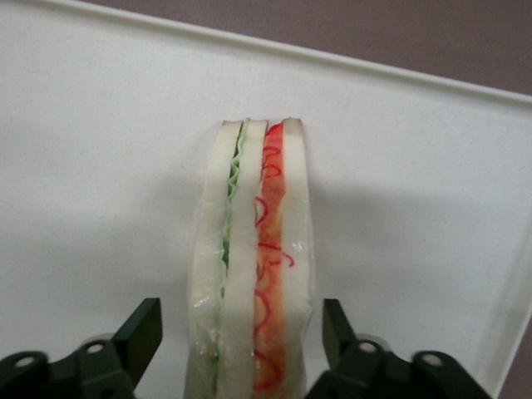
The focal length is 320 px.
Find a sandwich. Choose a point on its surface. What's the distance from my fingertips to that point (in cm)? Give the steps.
Where the fingertips would meet: at (244, 307), depth ~ 16.3 cm
Sandwich: at (249, 249), depth ~ 13.6 cm
Forward = object depth - fingertip depth = 13.6 - 16.3 = -2.7 cm
Right of the fingertips ~ 0.4 cm
Down from the fingertips ~ -3.3 cm
Total distance = sqrt(forward**2 + right**2 + down**2) = sqrt((-2.7)**2 + 0.4**2 + (-3.3)**2) = 4.3 cm
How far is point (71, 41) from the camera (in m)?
0.179
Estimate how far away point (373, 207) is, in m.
0.202
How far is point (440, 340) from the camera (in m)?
0.223
